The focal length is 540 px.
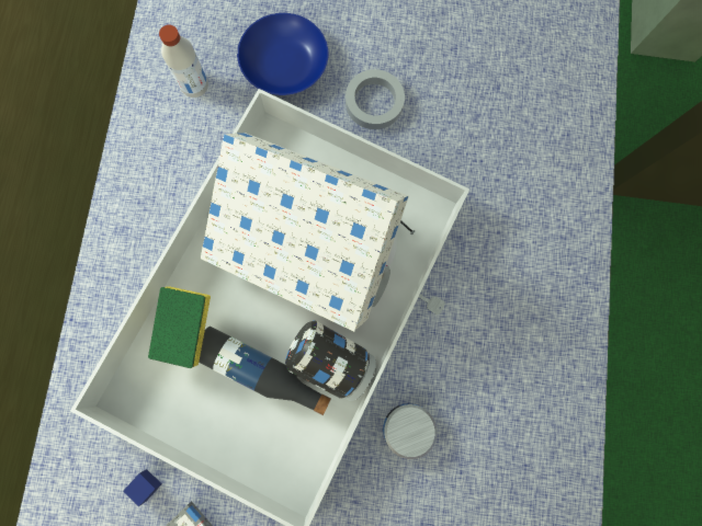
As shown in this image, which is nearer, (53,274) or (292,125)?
(292,125)

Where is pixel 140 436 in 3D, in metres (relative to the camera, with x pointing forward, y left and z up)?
(0.853, 0.331, -0.274)

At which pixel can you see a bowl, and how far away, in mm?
(282, 54), 1024 mm

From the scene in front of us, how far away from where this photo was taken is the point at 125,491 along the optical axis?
33.04 inches

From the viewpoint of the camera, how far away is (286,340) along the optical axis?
92.2 cm

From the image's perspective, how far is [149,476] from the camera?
86.5 centimetres

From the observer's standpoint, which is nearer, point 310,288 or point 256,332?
point 310,288

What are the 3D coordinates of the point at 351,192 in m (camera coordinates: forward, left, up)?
(0.746, -0.001, 0.098)

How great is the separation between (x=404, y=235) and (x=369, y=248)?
21.9 cm

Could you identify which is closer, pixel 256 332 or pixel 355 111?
pixel 256 332

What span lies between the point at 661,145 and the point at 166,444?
1.380 meters

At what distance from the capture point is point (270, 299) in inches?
36.79

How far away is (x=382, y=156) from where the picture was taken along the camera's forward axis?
93.7 centimetres

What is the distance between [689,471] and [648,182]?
840 millimetres

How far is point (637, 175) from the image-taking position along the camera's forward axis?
5.053 ft

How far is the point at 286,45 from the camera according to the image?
3.372 ft

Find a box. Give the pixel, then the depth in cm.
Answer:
(301, 228), 79.2 cm

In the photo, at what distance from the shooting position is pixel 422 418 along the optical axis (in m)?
0.872

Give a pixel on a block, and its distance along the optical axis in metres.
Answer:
[142, 488], 0.841 metres

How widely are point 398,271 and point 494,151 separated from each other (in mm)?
290
